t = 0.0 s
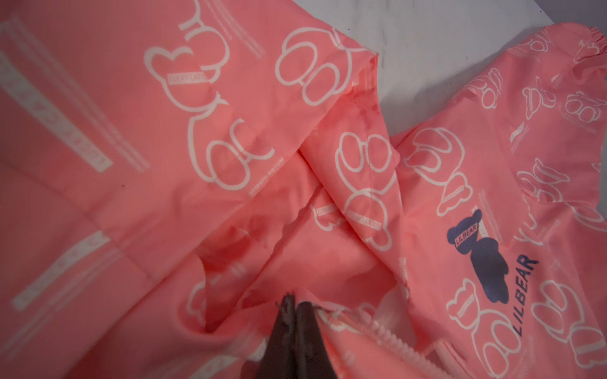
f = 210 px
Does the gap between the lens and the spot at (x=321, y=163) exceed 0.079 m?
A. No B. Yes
B. Yes
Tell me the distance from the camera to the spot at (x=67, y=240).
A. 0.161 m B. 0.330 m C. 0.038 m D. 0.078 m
D. 0.078 m
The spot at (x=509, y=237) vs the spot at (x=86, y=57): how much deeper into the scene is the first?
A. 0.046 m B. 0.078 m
B. 0.078 m
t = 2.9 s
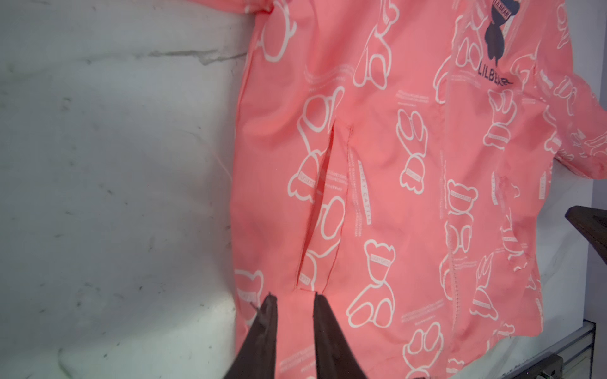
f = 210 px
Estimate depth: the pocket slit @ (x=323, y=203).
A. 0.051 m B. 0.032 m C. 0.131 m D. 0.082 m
C. 0.131 m
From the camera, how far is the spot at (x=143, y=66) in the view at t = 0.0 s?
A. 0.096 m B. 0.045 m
A. 0.096 m
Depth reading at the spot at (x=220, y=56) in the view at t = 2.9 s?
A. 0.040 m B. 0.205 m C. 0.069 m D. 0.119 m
D. 0.119 m
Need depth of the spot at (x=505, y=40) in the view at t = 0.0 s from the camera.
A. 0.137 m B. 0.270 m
B. 0.270 m
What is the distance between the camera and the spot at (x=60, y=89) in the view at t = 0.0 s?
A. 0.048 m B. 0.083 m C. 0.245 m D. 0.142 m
B. 0.083 m
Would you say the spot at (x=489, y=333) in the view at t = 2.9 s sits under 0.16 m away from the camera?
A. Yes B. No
B. No
